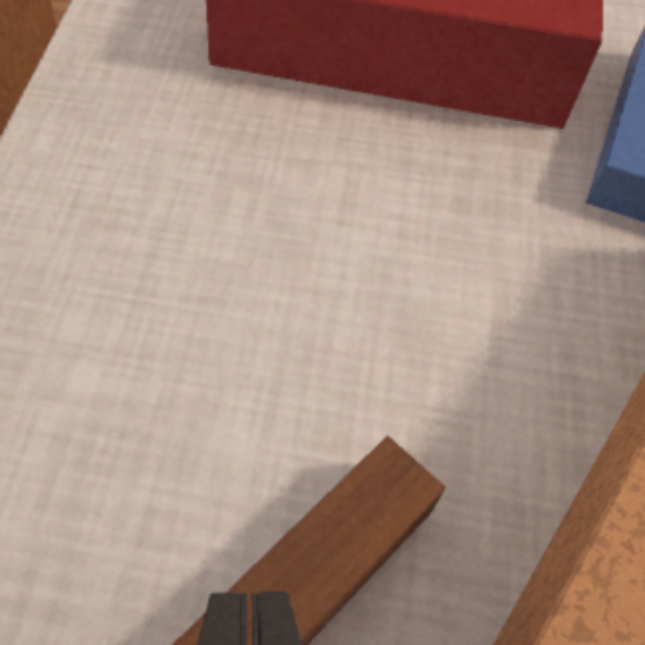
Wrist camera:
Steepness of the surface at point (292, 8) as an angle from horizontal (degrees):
90
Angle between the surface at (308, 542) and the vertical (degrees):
90
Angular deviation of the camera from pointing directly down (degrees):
32
